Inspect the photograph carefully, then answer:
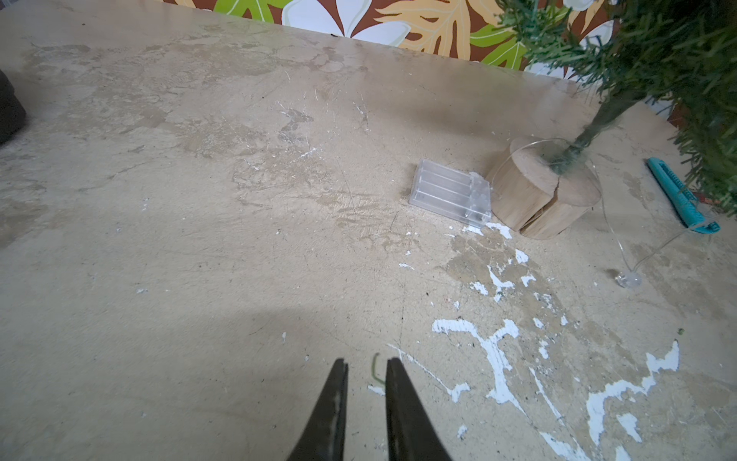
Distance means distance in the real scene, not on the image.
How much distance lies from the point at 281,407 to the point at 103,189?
20.7cm

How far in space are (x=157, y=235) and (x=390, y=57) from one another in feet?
1.421

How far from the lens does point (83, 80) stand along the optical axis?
266 mm

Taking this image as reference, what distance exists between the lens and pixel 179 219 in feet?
0.656

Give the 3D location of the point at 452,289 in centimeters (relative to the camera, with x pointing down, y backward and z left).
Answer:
(4.7, -21.2, -7.0)

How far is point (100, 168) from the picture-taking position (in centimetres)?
21.1

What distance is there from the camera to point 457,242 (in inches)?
9.53

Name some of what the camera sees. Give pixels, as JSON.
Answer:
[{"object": "clear box", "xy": [452, 191]}]

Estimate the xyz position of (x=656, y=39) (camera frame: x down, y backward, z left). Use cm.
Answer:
(-10.9, -16.0, -17.9)

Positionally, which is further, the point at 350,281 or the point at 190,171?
the point at 190,171

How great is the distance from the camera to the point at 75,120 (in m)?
0.234

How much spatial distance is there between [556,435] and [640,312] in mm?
156

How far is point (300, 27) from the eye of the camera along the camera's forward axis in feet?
1.494

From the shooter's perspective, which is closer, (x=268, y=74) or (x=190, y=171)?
(x=190, y=171)

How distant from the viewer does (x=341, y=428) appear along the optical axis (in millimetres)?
70

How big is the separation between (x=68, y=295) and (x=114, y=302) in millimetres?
26

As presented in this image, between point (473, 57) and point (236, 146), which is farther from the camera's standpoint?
point (473, 57)

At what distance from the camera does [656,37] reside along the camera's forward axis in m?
0.160
